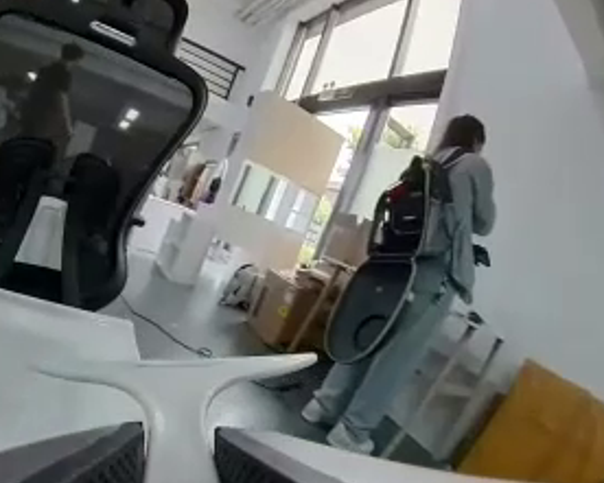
Weighing the spot at column 138, row 309 against the spot at column 425, row 278 for camera distance, the nearer is the spot at column 425, row 278.
The estimated depth of the spot at column 362, row 202 from the camera is 3.79m.
The spot at column 281, row 160 has a depth from the camera of 3.22m.
The actual distance between the spot at column 395, row 451 and the spot at column 425, row 278 is close to 0.99m.
Looking at the spot at column 254, row 79 and the spot at column 386, row 420, the camera sits closer to the spot at column 386, row 420.
